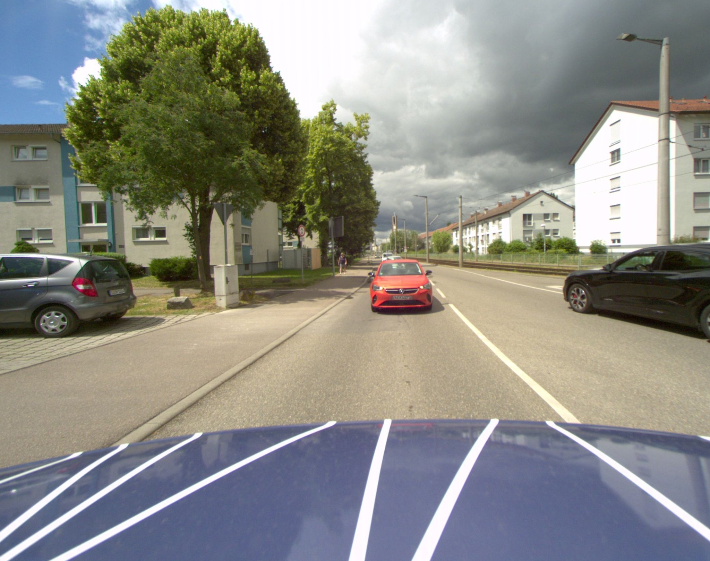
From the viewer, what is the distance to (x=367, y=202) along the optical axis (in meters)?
31.2

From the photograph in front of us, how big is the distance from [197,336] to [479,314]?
6.73m

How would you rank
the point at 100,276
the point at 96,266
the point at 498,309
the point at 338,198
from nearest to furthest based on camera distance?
the point at 96,266, the point at 100,276, the point at 498,309, the point at 338,198

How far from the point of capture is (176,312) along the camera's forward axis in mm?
9054

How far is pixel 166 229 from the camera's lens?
21.9 m

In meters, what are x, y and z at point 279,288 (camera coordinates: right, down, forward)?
(-3.63, 0.33, 16.36)

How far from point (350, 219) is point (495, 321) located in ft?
82.2

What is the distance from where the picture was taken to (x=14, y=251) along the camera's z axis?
22817 millimetres

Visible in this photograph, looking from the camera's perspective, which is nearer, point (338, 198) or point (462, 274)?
point (462, 274)

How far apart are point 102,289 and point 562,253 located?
3413cm

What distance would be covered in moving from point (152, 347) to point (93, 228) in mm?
20929

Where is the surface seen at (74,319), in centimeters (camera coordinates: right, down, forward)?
(-520, 71, 663)

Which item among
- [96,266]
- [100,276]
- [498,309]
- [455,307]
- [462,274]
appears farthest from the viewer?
[462,274]

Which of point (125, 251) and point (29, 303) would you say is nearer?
point (29, 303)

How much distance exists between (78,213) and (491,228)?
198 ft

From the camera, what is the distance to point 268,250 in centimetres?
2791

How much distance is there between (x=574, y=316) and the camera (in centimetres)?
734

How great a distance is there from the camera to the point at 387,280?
930 cm

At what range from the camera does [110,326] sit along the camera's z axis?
321 inches

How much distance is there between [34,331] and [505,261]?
37.8 m

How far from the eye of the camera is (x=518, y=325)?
22.5 ft

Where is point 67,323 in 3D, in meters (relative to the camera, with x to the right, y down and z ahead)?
(-5.30, 0.78, 6.60)

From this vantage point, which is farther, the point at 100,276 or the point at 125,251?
the point at 125,251
